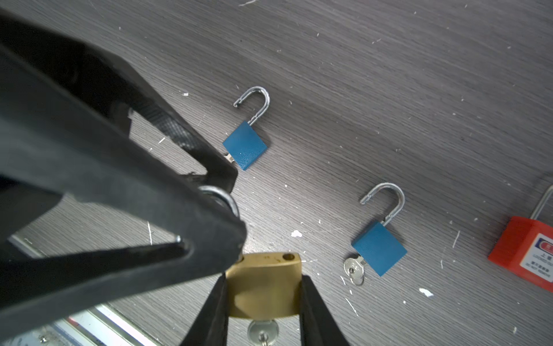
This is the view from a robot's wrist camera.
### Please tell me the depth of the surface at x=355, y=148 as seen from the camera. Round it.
approximately 20 cm

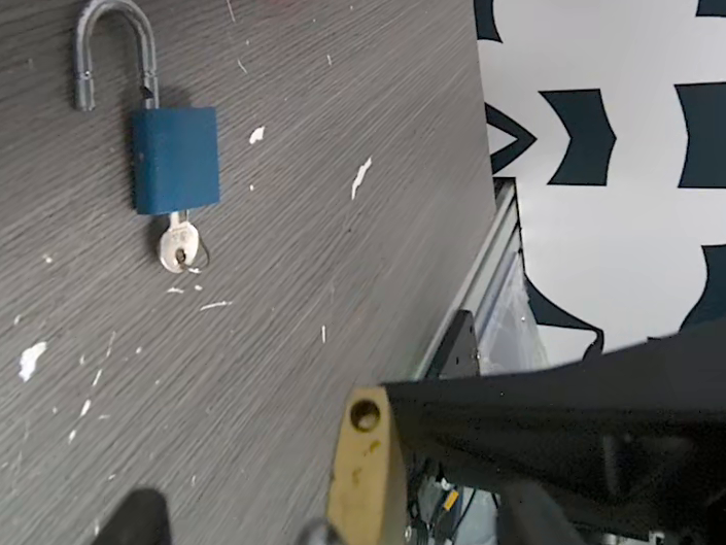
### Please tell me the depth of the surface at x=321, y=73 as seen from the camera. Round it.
approximately 36 cm

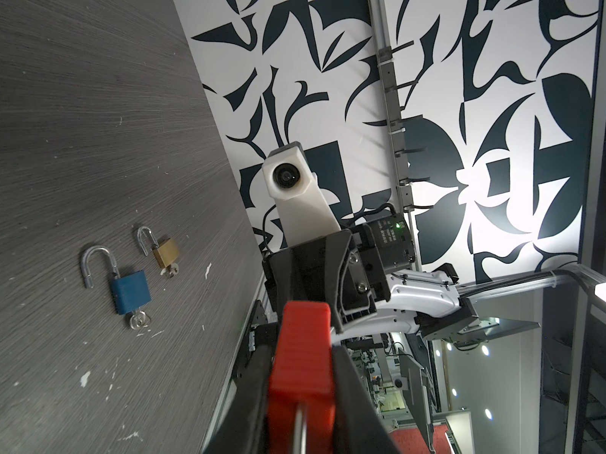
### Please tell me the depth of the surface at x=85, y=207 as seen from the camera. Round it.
approximately 25 cm

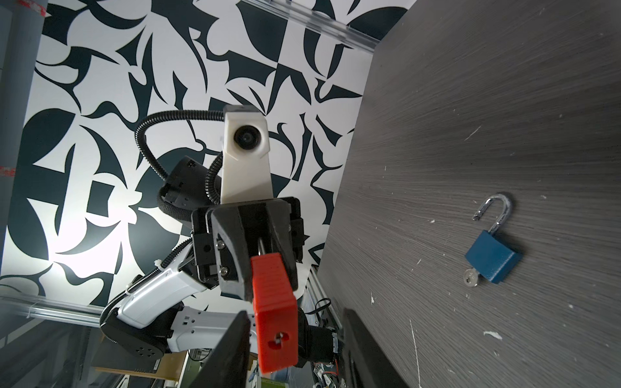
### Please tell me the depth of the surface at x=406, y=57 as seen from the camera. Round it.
approximately 48 cm

